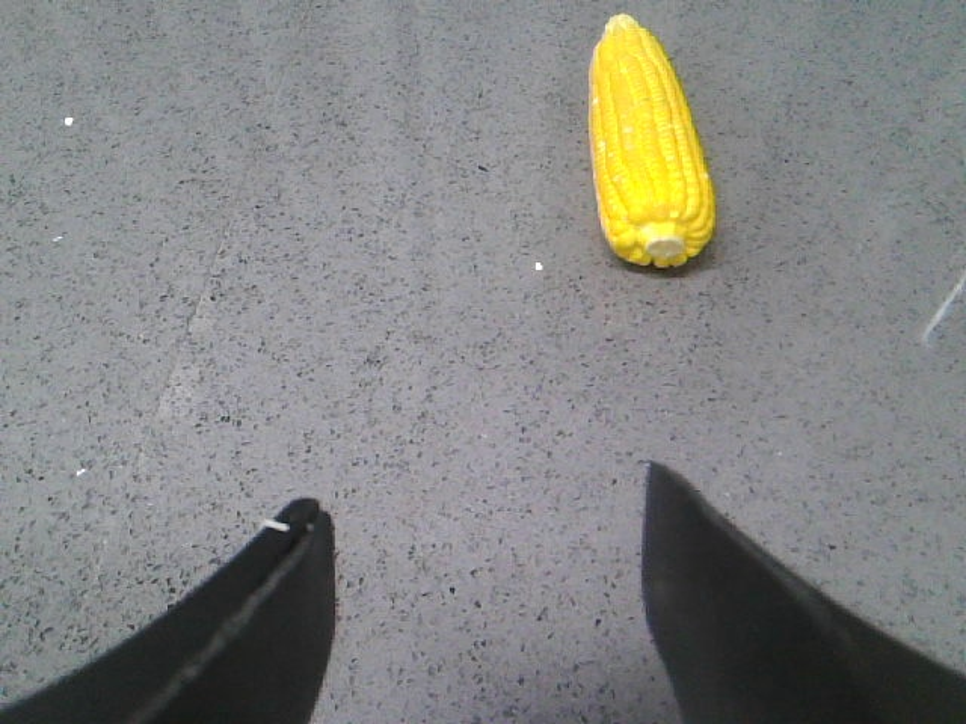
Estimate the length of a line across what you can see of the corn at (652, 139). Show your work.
Actual size ≈ 5.0 cm
Edge pixels: (590, 148), (698, 133)
Size in the image = √((698 − 590)² + (148 − 133)²) = 109 px
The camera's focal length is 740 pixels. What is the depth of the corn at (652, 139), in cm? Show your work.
Distance from the camera = focal length × actual size / size in the image = 740 × 5.0 / 109 = 33.9 cm
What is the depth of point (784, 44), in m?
0.466
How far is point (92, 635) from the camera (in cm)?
25.5
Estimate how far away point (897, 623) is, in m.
0.259
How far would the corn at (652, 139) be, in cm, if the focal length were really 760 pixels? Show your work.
Distance from the camera = focal length × actual size / size in the image = 760 × 5.0 / 109 = 34.9 cm
